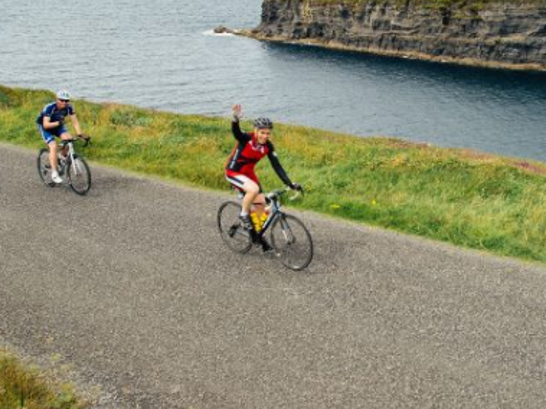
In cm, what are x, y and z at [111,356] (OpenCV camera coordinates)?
(-221, 212, 1024)

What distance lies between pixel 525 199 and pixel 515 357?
296 inches

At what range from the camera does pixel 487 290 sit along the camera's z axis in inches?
456

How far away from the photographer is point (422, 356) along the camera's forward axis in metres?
9.65

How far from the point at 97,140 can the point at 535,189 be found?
1432 centimetres

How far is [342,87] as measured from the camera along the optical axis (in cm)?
7675

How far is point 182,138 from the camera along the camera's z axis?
75.9 feet

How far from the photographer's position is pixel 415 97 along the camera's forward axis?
7081 cm

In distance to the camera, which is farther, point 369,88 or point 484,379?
point 369,88

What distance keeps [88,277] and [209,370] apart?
421cm

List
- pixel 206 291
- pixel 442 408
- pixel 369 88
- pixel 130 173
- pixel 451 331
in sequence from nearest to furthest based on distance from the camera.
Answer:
pixel 442 408
pixel 451 331
pixel 206 291
pixel 130 173
pixel 369 88

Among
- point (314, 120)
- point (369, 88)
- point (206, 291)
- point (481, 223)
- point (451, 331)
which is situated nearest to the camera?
point (451, 331)

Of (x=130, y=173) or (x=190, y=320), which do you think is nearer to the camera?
(x=190, y=320)

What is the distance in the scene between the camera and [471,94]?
70.9m

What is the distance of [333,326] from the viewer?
10685 mm

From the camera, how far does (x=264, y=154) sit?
42.4 ft

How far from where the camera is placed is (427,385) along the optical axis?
354 inches

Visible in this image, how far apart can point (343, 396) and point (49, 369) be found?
162 inches

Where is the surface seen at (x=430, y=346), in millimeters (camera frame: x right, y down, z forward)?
(2364, 2093, 9893)

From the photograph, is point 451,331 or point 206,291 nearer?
point 451,331

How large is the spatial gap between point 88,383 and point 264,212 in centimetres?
482

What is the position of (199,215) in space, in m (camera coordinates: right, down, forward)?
(-1.64, 0.21, 16.29)

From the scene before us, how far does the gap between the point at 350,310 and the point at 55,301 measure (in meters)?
4.98
